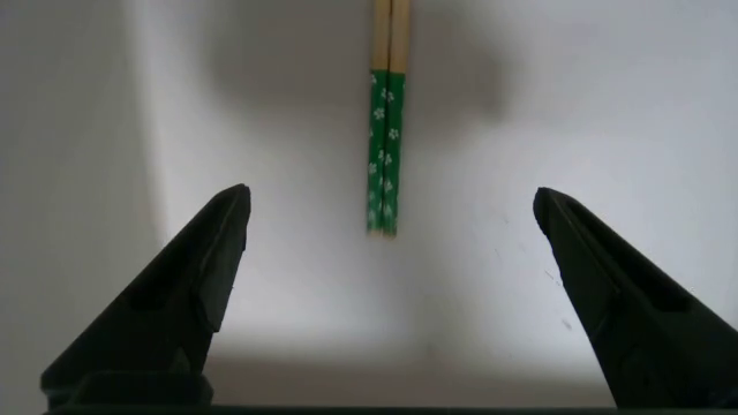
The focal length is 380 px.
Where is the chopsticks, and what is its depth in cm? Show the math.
Position in the image: (386, 127)
Edges: (370, 116), (402, 118)
Size in pixels = sqrt((402 - 370)^2 + (118 - 116)^2) = 32 px
True size: about 1.4 cm
Distance from the camera = focal length * true size / size in pixels = 380 * 1.4 / 32 = 16.6 cm
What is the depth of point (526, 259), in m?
0.189
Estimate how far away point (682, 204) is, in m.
0.178
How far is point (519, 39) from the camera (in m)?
0.159
